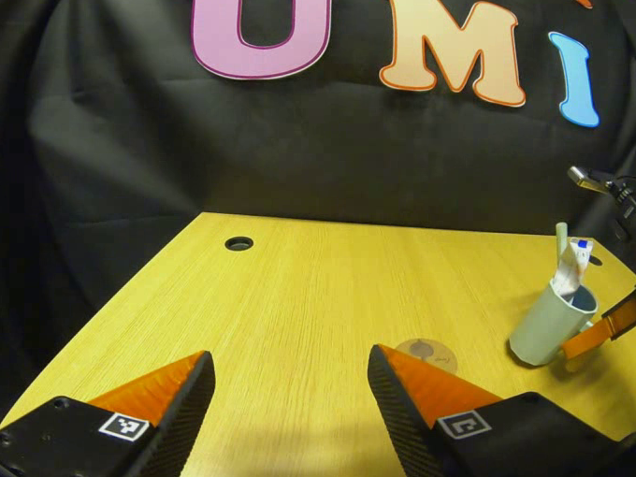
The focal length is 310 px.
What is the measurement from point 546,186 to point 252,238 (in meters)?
0.687

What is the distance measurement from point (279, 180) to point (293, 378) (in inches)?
17.43

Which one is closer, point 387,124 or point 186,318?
point 186,318

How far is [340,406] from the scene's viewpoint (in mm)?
237

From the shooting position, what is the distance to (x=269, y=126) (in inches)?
20.84

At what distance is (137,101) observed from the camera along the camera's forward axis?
1.502 feet

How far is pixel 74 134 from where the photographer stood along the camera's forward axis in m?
0.435

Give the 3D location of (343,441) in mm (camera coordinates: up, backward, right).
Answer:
(-198, -200, 27)

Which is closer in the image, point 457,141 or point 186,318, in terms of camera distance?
point 186,318

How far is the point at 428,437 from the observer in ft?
0.234

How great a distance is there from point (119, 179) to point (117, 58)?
0.984 feet

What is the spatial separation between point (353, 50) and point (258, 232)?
0.436 metres

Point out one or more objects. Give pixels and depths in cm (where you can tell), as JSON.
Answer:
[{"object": "cup", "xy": [553, 324]}, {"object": "coaster", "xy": [426, 352], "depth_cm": 30.8}, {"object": "toothbrush", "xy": [561, 239]}, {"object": "tabletop", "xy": [294, 296], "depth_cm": 39.9}]

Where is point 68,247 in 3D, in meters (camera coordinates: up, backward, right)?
(-0.032, -0.539, -0.598)

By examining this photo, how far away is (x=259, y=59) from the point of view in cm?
44.7

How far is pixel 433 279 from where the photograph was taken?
45.2 cm

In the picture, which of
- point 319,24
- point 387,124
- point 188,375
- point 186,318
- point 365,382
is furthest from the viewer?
point 387,124

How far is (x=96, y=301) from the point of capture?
63.2 cm
